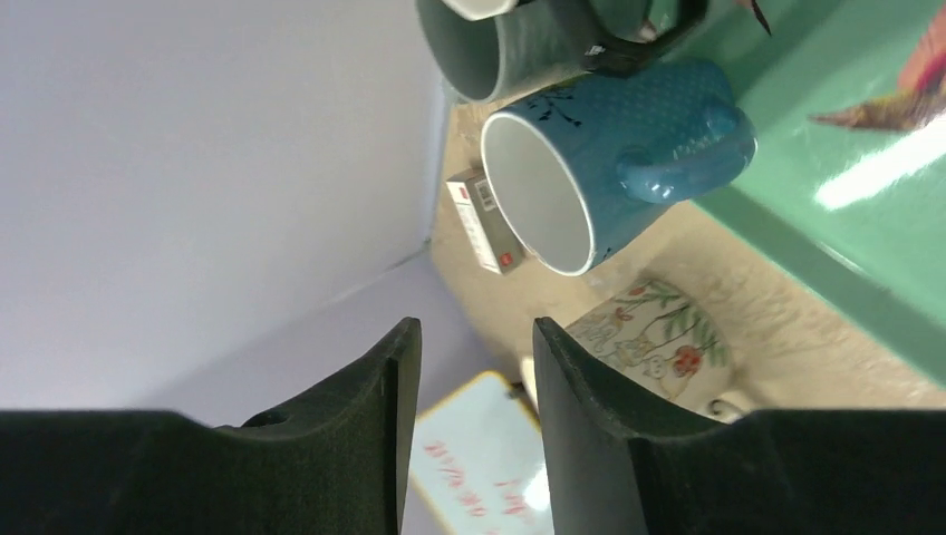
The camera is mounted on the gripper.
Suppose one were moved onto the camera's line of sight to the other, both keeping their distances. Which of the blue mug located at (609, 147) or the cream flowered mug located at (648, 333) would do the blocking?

The blue mug.

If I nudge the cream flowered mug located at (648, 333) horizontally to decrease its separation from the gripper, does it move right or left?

Left.

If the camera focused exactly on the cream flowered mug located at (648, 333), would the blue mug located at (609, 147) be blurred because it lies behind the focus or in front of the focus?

In front of the focus.

